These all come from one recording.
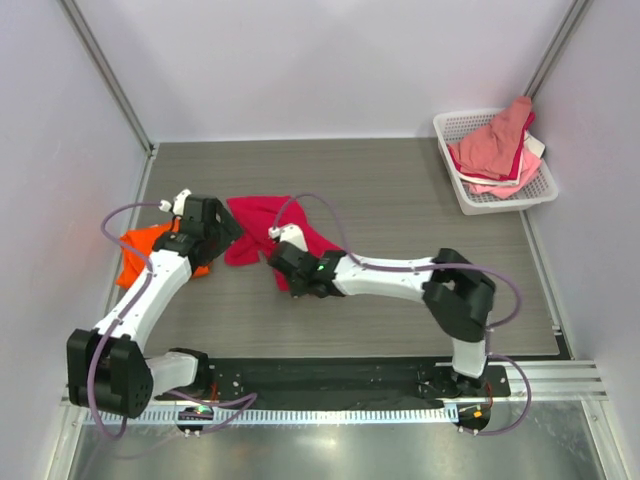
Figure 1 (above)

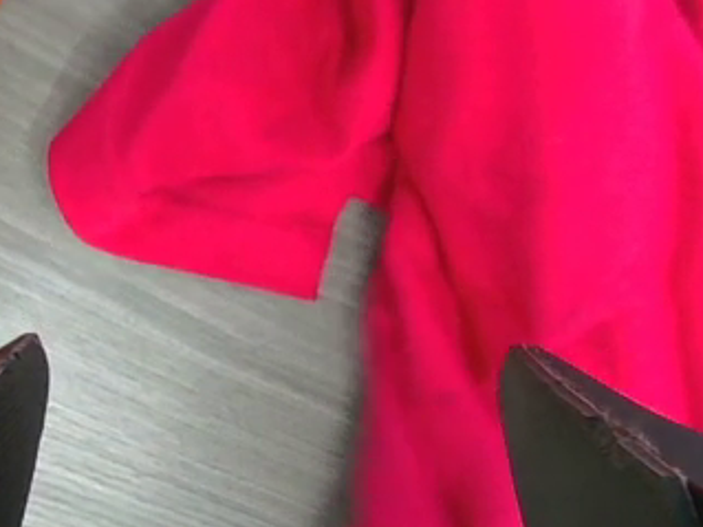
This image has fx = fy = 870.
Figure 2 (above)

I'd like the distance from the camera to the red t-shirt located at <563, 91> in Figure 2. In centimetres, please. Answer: 24.9
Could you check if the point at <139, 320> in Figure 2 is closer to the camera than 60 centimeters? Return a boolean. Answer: True
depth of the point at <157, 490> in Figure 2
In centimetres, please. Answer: 27.4
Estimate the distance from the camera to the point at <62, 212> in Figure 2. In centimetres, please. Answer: 23.5
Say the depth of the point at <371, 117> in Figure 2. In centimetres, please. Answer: 25.3
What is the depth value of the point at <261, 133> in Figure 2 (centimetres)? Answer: 24.1
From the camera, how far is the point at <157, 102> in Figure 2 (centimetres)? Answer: 22.4
